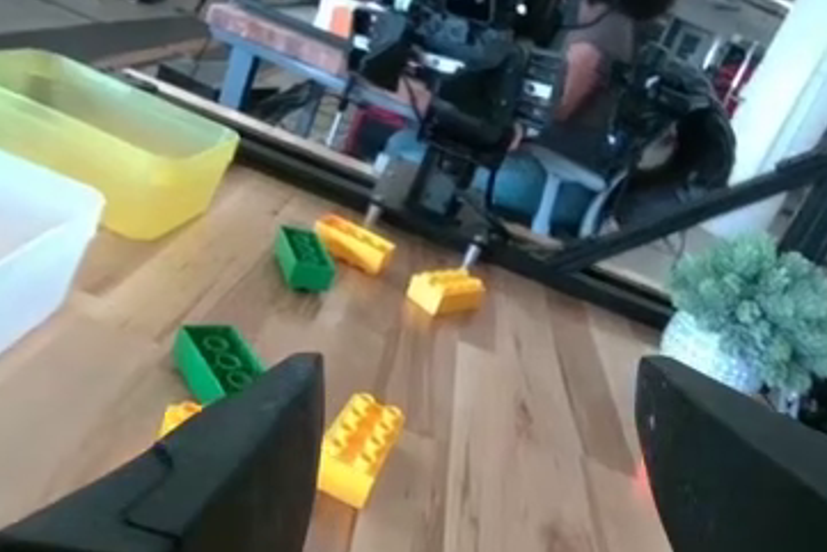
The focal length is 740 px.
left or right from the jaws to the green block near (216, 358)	left
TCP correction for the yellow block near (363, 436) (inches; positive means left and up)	[+2, -6]
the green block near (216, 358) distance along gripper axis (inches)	10
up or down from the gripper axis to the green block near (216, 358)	down
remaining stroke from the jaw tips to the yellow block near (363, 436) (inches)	9
